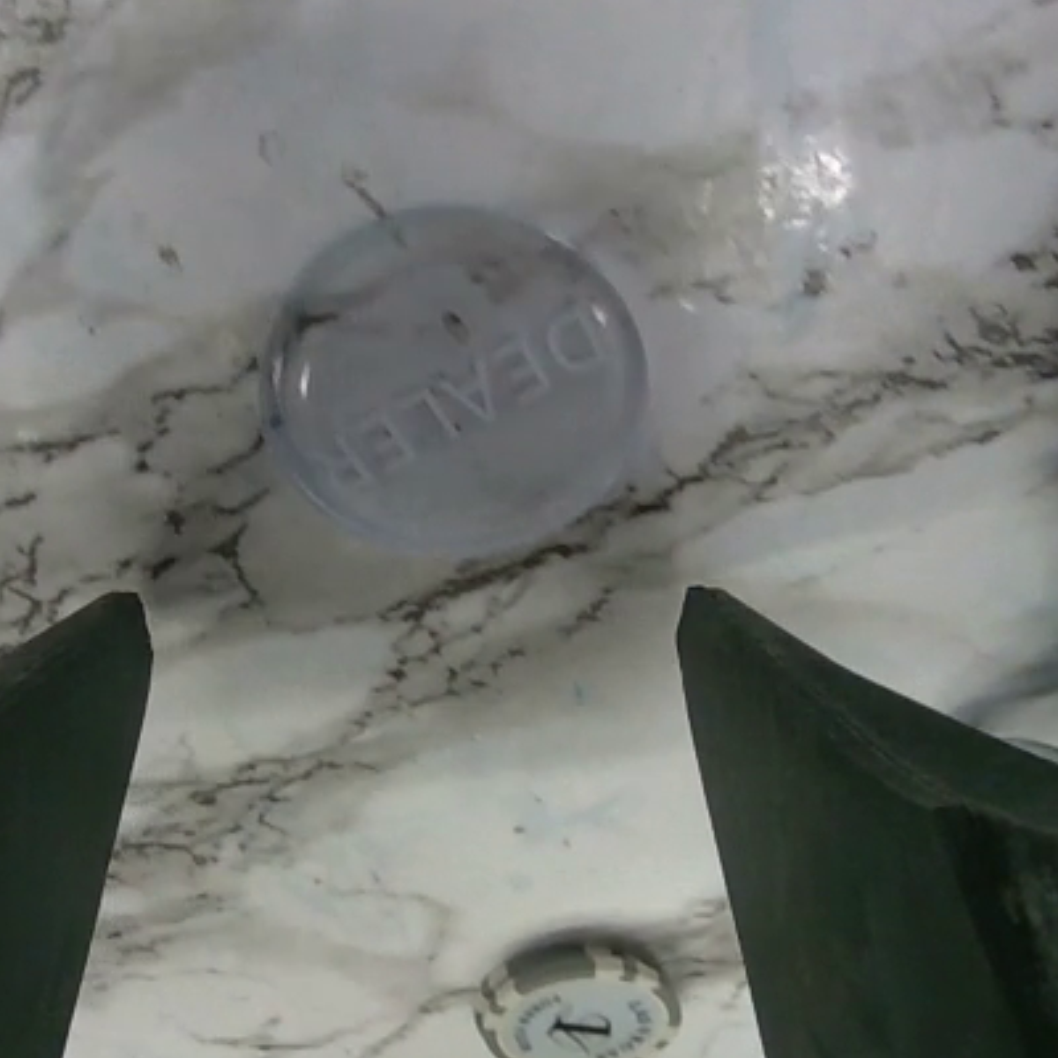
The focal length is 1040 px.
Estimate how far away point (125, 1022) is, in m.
0.218
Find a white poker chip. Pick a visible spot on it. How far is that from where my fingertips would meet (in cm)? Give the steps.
Where the fingertips would meet: at (414, 616), depth ≈ 14.9 cm
White poker chip: at (564, 1009), depth ≈ 20.9 cm
Forward = object depth − fingertip depth = 20.9 − 14.9 = 6.0 cm
Right of the fingertips ≈ 2.8 cm
Down from the fingertips ≈ 8.8 cm
Distance = √(forward² + right² + down²) = √(6.0² + 2.8² + 8.8²) = 11.0 cm
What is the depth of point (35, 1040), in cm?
10.6
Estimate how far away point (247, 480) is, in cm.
14.6
